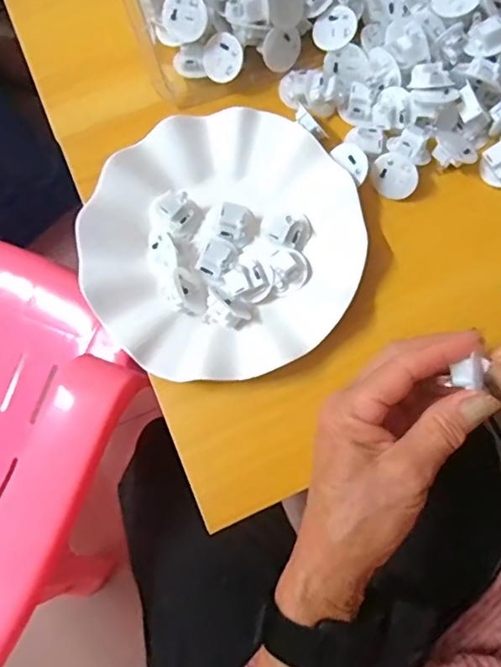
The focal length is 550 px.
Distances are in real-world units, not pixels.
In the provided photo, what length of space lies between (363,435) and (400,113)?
0.233 m

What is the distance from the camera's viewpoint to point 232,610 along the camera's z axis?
0.472 metres

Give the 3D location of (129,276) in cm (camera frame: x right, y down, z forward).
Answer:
(-7.8, -3.8, 36.6)

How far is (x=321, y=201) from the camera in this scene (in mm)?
371

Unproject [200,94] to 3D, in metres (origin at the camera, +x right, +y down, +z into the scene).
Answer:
(-0.038, -0.180, 0.408)

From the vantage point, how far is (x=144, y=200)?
37.8cm

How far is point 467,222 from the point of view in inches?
14.60

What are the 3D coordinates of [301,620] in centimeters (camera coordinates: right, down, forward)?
(2.6, 14.0, 27.8)

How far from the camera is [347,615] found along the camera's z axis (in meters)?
0.286

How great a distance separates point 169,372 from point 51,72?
263 mm

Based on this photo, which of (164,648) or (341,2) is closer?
(341,2)

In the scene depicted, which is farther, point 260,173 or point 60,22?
point 60,22

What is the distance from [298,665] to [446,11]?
411 mm

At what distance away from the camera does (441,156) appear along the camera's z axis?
371 mm

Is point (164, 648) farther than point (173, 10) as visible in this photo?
Yes

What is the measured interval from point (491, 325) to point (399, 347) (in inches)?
3.79

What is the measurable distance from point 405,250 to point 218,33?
204 mm

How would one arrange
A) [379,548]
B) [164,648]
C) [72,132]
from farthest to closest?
[164,648], [72,132], [379,548]

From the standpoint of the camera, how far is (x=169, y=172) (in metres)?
0.384

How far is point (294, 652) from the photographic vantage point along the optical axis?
287mm

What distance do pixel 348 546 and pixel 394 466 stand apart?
4.4 centimetres

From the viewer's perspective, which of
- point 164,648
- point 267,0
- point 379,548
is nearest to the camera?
point 379,548

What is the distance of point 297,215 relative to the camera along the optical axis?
0.377 metres
